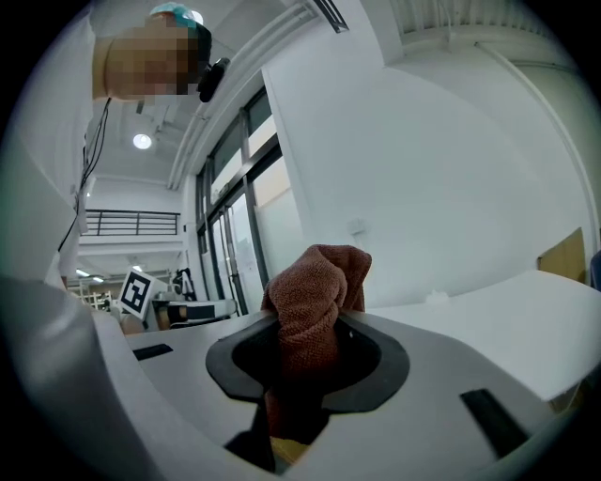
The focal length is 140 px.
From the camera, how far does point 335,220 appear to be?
920 mm

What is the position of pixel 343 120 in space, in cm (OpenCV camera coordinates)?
(28.4, -87.2, 85.4)

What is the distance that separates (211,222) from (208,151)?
2.280 meters

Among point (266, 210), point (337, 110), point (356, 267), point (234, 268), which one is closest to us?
point (356, 267)

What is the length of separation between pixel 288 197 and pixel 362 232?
3.472 ft

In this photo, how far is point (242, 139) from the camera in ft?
7.504

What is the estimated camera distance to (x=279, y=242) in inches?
66.57

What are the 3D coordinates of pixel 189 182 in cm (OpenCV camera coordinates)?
(-366.1, -177.6, 360.7)

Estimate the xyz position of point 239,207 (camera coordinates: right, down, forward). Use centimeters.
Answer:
(-106.5, -51.9, 218.8)

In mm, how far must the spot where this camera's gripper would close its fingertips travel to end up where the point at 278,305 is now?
27

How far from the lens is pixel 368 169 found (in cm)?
78.2

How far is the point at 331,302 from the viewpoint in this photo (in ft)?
0.284

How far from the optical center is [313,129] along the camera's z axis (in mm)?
1010

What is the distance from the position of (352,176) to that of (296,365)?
3.157 ft

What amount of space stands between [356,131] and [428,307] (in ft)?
3.588

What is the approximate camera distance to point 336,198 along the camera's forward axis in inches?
35.98

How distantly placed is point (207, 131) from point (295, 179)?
376.6 cm

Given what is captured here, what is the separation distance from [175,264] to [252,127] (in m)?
4.178

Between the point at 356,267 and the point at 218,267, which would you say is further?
the point at 218,267

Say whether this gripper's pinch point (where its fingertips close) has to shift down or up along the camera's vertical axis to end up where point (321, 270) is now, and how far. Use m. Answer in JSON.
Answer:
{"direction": "up", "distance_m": 0.032}

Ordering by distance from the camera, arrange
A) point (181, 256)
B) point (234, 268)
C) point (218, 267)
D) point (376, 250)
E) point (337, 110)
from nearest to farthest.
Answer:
point (376, 250) → point (337, 110) → point (234, 268) → point (218, 267) → point (181, 256)

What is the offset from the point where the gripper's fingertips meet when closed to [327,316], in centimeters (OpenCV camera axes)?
(2.1, -0.5, -2.6)

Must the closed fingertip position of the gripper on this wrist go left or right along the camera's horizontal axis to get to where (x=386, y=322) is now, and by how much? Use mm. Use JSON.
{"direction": "right", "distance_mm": 55}

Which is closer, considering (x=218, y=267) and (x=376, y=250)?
(x=376, y=250)

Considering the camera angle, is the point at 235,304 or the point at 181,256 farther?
the point at 181,256

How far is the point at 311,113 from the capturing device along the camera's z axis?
101.9cm

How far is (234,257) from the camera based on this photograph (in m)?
2.230
